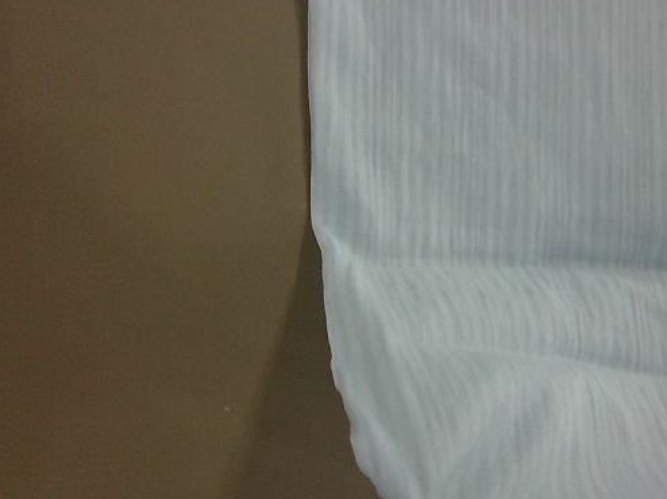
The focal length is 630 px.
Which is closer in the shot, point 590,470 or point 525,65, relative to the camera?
point 590,470

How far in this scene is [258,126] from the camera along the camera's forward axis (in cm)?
22.6

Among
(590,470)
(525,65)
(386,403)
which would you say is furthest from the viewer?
(525,65)

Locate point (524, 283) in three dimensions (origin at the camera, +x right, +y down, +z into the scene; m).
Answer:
(0.072, 0.013, 0.235)

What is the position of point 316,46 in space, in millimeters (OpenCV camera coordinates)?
(-6, -74, 226)

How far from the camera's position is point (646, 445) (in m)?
0.232

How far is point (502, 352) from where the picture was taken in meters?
0.231

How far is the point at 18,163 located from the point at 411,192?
137mm

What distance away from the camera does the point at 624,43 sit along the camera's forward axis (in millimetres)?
235

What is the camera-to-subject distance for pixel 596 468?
0.702 ft

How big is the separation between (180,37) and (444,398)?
0.153 meters

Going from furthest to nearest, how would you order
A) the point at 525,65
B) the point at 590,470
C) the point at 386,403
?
the point at 525,65
the point at 590,470
the point at 386,403

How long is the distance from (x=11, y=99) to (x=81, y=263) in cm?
6.1

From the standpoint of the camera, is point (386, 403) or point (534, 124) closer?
point (386, 403)

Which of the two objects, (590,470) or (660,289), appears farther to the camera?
(660,289)

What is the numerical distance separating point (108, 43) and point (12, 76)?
0.034m

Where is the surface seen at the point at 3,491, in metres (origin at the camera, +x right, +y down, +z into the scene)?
(-0.112, 0.082, 0.222)

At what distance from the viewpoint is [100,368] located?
22.3 cm

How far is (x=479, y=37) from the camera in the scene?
0.231 m

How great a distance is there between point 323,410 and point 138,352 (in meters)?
0.068

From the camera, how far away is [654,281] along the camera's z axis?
237mm

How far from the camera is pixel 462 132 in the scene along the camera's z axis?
0.760 ft

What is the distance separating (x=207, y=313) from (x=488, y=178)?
4.49 inches
